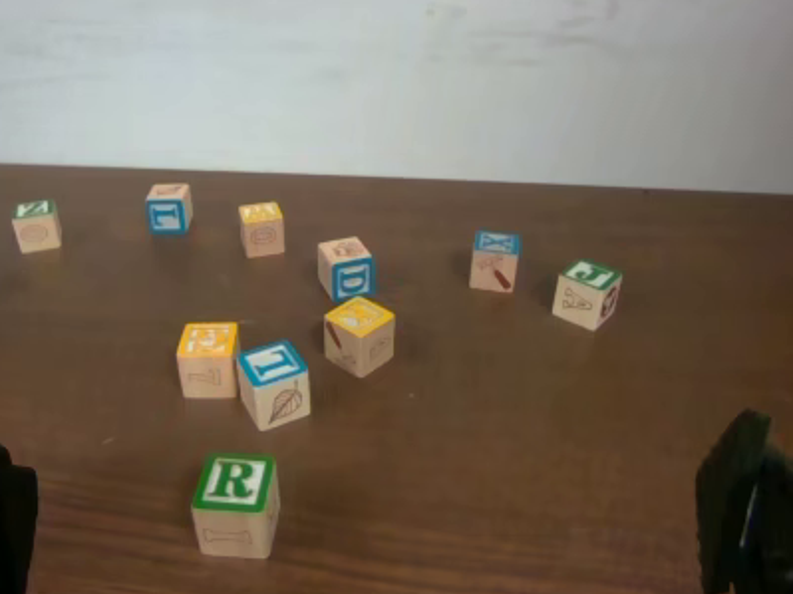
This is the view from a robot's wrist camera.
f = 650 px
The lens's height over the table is 250 millimetres.
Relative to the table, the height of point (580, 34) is 137 millimetres.
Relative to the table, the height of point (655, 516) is 0 millimetres.
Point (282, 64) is 107 millimetres above the table.
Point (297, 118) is 56 millimetres above the table.
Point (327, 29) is 138 millimetres above the table.
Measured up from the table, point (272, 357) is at 31 millimetres.
